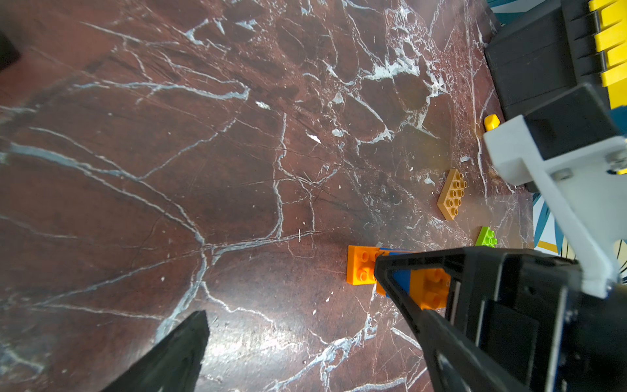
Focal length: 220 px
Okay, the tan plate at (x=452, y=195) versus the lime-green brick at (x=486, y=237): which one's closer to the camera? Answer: the tan plate
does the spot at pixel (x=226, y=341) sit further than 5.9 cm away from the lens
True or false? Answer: true
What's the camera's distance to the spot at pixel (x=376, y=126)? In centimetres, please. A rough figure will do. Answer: approximately 24 cm
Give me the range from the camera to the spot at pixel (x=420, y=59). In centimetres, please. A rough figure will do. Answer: approximately 29 cm
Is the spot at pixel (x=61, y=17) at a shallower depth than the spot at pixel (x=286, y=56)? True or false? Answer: true
